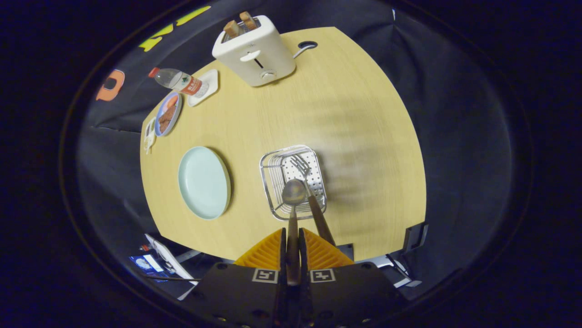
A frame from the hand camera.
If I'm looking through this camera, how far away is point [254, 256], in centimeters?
Roughly 8.6 cm

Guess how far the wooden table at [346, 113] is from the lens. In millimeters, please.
Roughly 268 mm

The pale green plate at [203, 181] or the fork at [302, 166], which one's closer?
The fork

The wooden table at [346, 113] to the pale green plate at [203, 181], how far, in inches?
Roughly 15.7 in

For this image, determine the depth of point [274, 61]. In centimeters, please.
Roughly 21.3 cm

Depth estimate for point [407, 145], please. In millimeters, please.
Roughly 239 mm

